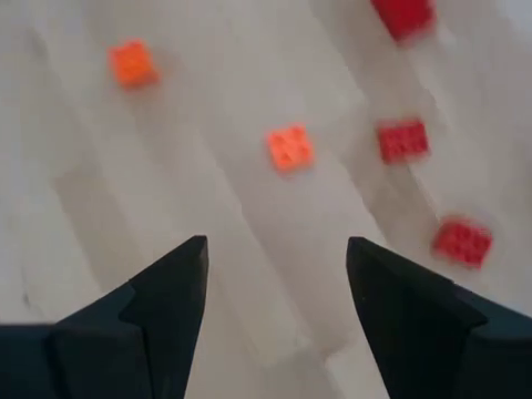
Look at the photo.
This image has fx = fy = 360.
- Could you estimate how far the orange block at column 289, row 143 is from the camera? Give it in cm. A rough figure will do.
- Roughly 30 cm.
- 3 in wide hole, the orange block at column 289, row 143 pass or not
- Yes.
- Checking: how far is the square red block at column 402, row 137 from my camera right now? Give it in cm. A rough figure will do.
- Roughly 29 cm.
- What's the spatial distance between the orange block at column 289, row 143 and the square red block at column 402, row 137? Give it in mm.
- Roughly 92 mm.
